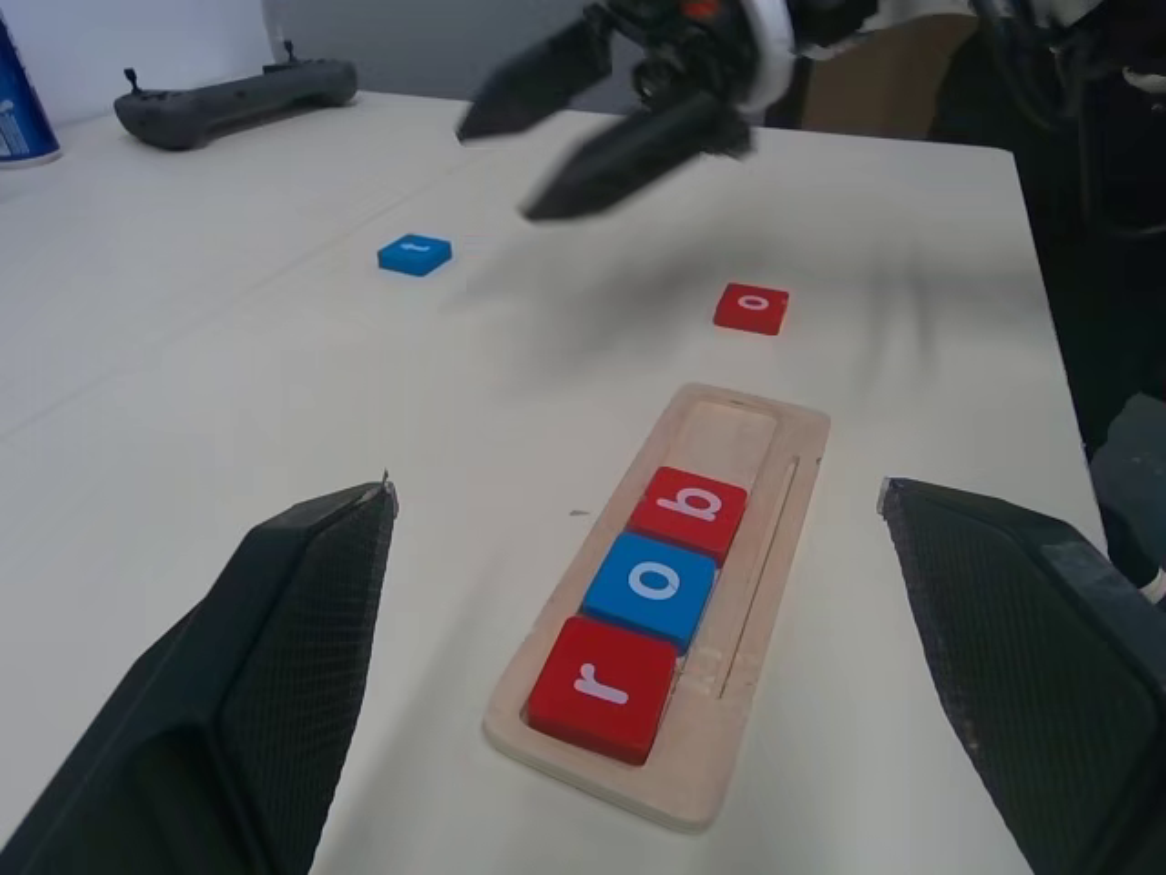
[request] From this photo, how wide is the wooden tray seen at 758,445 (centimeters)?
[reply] Just about 5.9 cm.
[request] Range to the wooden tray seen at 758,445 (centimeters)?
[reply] Roughly 25.7 cm from the viewpoint.
